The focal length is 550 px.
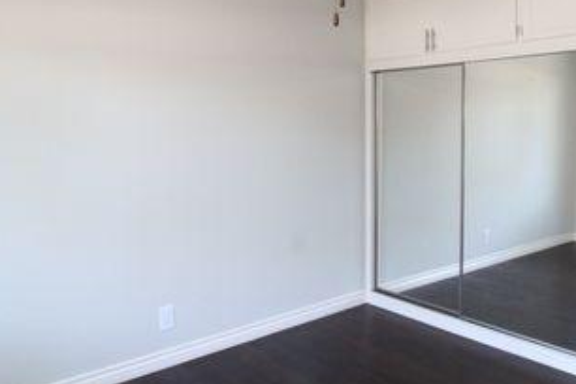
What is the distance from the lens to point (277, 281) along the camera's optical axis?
12.1ft

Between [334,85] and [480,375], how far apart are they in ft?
6.69

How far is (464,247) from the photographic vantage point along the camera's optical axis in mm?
3681

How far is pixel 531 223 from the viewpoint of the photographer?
3.54 m

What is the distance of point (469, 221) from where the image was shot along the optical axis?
3655 mm

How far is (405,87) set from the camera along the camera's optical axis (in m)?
3.90

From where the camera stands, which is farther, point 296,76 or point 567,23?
point 296,76

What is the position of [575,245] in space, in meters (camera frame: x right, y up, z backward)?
(1.66, -0.30, -3.15)

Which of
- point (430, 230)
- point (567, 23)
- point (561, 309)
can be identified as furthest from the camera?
point (430, 230)

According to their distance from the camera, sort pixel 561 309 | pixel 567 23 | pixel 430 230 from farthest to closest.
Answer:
pixel 430 230
pixel 561 309
pixel 567 23

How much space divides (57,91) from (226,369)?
1.76 metres

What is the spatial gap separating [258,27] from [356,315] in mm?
2111

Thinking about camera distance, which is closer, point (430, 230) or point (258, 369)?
point (258, 369)

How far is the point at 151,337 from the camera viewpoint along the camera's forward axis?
3.17 meters

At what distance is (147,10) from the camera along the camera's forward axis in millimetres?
2943

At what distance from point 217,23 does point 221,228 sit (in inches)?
48.5

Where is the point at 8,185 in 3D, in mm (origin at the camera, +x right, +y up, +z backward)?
(-1312, 39, -2627)

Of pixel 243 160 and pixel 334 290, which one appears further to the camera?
pixel 334 290

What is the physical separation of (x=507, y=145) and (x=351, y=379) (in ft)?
5.86

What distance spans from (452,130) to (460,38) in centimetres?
64

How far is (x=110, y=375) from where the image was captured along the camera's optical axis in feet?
9.98

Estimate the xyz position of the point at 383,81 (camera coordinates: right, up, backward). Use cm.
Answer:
(71, 82, -399)

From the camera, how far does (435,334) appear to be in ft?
12.0
